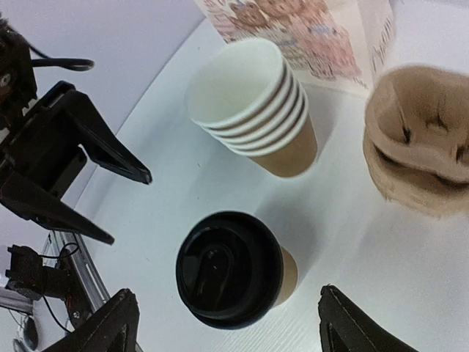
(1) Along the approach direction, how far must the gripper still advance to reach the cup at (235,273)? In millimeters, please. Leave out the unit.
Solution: 55
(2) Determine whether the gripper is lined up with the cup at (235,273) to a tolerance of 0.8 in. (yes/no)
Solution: no
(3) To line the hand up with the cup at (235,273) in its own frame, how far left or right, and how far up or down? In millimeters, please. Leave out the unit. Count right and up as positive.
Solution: (5, -42)
